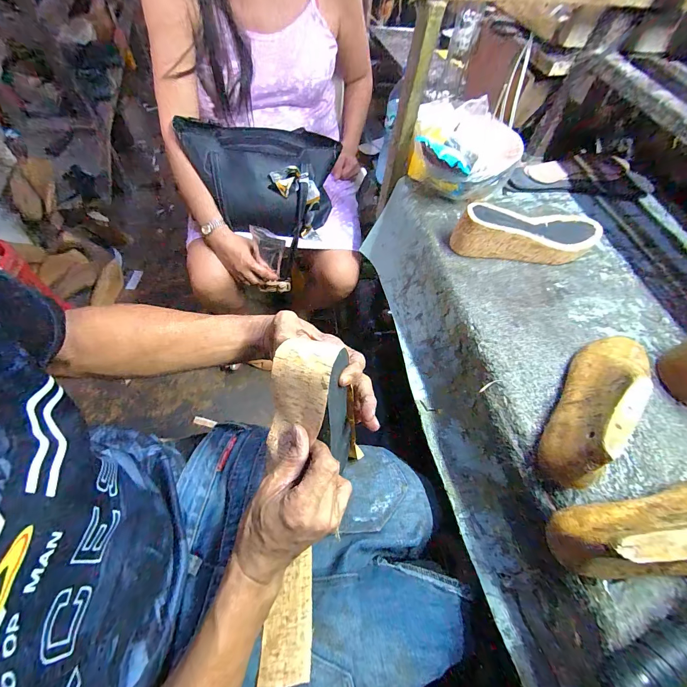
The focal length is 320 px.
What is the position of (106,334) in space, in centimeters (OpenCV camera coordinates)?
(-26.0, -1.0, 34.9)

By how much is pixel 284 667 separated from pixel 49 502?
0.285 m

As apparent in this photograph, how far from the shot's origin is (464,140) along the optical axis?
49.3 centimetres

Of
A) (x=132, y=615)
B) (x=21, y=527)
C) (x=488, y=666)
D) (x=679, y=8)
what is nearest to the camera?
(x=21, y=527)

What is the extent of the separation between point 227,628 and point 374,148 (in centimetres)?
117.7

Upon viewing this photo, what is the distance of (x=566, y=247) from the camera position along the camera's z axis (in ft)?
1.538

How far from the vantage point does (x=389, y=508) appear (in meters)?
0.433

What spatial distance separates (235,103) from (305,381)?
0.685m

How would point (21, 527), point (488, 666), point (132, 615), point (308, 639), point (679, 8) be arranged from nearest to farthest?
point (21, 527), point (132, 615), point (308, 639), point (679, 8), point (488, 666)

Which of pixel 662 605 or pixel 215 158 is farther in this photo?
pixel 215 158

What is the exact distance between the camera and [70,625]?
0.221m

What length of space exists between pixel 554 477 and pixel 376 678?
0.284 m

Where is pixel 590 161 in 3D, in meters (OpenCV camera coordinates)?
(0.480, -0.354, 0.620)

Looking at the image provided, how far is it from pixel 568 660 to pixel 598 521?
5.95 inches

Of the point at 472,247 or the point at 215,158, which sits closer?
the point at 472,247

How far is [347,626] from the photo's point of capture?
35.4 cm

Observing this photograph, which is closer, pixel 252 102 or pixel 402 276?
pixel 402 276

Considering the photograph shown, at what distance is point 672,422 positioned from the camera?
37.3cm

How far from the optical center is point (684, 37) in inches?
19.31

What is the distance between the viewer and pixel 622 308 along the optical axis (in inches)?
18.04

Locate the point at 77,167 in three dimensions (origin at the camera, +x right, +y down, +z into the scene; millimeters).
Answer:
(-1143, -756, 1369)

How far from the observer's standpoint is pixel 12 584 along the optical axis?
0.599 feet

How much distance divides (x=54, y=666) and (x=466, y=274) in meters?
0.547
